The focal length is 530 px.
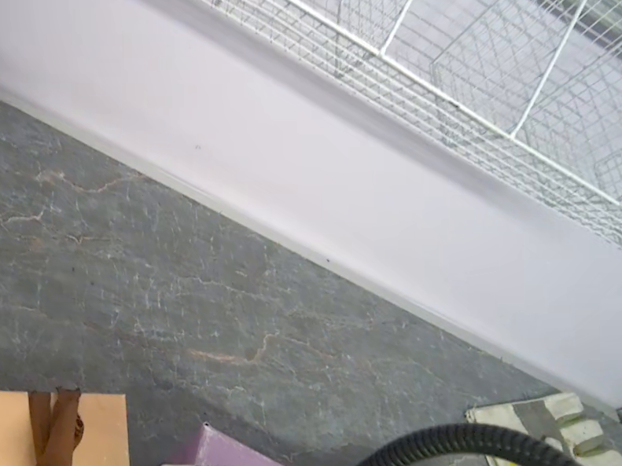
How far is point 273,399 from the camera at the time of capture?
22.09 inches

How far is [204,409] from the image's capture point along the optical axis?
19.73 inches

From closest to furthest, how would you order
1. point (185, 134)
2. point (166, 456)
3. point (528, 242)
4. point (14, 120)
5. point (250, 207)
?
point (166, 456) → point (14, 120) → point (185, 134) → point (250, 207) → point (528, 242)

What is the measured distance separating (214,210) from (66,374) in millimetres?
287

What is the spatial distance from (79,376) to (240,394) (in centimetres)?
16.7

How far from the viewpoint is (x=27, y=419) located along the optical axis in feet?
1.084

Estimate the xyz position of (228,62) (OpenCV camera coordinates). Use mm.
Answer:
(-90, -172, 567)

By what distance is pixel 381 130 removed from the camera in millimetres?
635

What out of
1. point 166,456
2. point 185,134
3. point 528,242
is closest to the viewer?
point 166,456

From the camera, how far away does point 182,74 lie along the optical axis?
571mm

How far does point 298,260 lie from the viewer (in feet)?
2.321

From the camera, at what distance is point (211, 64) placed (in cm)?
56.6

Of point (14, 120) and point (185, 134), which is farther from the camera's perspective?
point (185, 134)

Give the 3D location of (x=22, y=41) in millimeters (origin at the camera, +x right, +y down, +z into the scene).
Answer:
(-318, -203, 528)

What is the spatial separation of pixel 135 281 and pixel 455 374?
449mm

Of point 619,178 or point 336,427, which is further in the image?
point 619,178

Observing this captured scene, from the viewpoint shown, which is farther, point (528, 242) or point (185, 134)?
point (528, 242)

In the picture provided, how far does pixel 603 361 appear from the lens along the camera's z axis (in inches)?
36.16

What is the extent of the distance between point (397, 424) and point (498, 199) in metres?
0.271

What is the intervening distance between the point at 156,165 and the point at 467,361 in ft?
1.585

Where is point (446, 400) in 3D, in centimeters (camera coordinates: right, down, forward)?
(15.2, 19.2, 73.4)

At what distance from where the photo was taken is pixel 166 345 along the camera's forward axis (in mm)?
511

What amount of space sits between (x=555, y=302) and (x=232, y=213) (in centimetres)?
44.6
